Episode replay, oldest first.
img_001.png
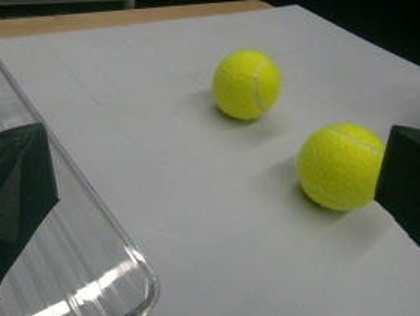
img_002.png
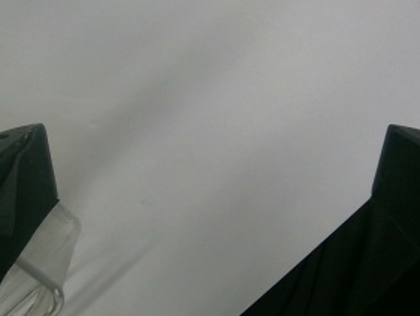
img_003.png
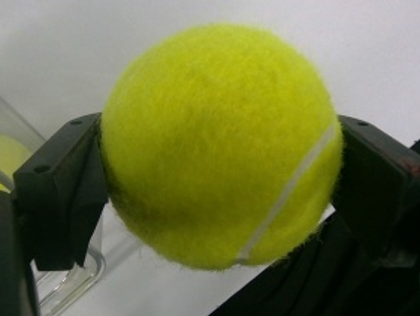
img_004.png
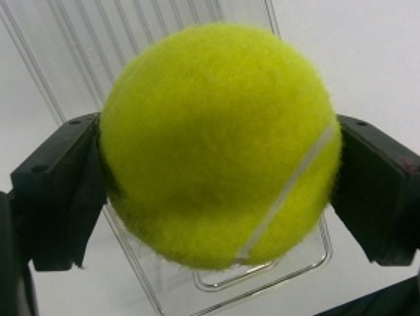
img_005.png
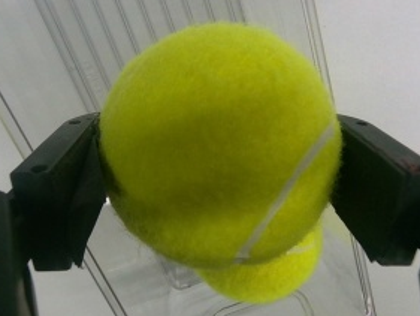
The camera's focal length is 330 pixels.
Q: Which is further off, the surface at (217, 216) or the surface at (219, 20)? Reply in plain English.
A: The surface at (219, 20) is the more distant one.
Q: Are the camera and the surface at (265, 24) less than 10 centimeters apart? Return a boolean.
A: False
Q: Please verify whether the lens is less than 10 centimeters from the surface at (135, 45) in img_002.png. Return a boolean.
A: False
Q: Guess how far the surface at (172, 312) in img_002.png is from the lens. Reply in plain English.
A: Roughly 22.2 centimeters.
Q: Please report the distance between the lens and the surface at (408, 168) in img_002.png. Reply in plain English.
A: Roughly 8.1 centimeters.
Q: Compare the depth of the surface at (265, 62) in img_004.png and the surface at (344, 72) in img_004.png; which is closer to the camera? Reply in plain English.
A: The surface at (265, 62) in img_004.png is the nearer one.
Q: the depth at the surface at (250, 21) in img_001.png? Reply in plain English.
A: 56.9 centimeters or so.
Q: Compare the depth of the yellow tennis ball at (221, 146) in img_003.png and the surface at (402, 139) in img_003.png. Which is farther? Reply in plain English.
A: The more distant is the surface at (402, 139) in img_003.png.
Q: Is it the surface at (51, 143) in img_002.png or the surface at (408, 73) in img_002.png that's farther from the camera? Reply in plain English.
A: The surface at (408, 73) in img_002.png is deeper.
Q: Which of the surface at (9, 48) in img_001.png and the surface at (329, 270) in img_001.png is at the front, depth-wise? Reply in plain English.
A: The closer one is the surface at (329, 270) in img_001.png.
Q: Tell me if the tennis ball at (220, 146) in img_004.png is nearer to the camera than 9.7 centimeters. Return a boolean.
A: True
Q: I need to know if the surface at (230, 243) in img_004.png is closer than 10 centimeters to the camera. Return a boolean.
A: True
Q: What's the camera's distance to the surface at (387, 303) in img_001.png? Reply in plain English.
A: The surface at (387, 303) in img_001.png sits about 21.3 centimeters away.
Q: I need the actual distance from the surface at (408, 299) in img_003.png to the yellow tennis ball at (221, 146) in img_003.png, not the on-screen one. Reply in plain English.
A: Straight line: 38.0 centimeters.
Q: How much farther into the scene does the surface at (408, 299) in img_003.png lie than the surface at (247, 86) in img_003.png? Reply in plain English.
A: About 28.1 centimeters further away.
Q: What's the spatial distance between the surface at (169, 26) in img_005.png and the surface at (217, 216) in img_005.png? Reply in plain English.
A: They're about 11.4 centimeters apart.
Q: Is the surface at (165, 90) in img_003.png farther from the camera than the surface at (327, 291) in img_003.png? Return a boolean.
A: False
